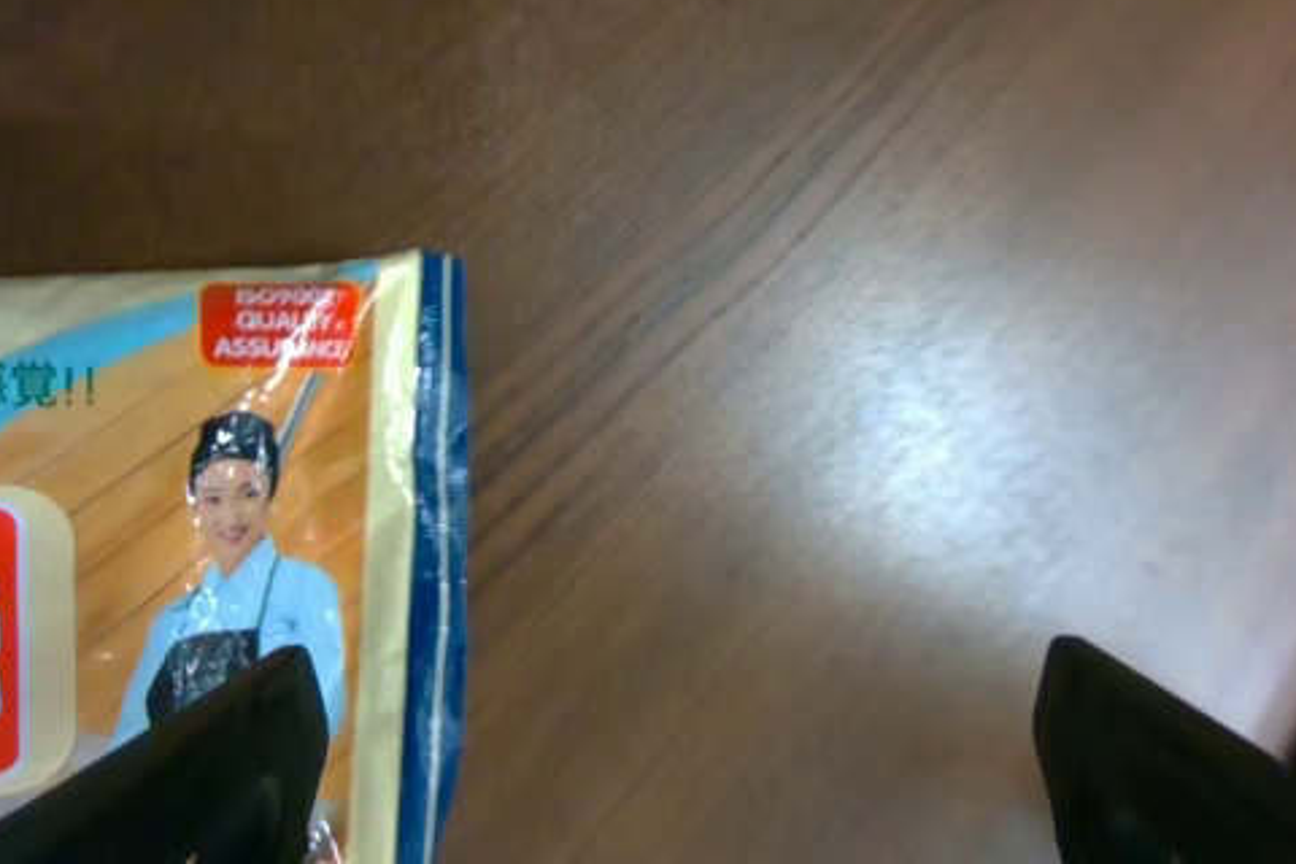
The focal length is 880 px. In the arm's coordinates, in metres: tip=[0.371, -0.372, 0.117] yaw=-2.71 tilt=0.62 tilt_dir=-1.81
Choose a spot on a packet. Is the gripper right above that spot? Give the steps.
Packet: pixel (147, 454)
Where the gripper would land: (469, 528)
Gap right in the picture ≈ -0.063 m
Gap up in the picture ≈ 0.021 m
Picture right, in the arm's axes = (cos(yaw), sin(yaw)) = (cos(-2.71), sin(-2.71)) = (-0.908, -0.418)
Picture up, in the arm's axes = (-sin(yaw), cos(yaw)) = (0.418, -0.908)
Move = gap right × picture right + gap up × picture up = -0.063 × (-0.908, -0.418) + 0.021 × (0.418, -0.908) = (0.066, 0.007) m
New position = tip + move = (0.371, -0.372) + (0.066, 0.007) = (0.437, -0.365) m
Length of the move = √(0.066² + 0.007²) = 0.066 m
Lined up (within 0.02 m)? 0.066 ≥ 0.02, so no
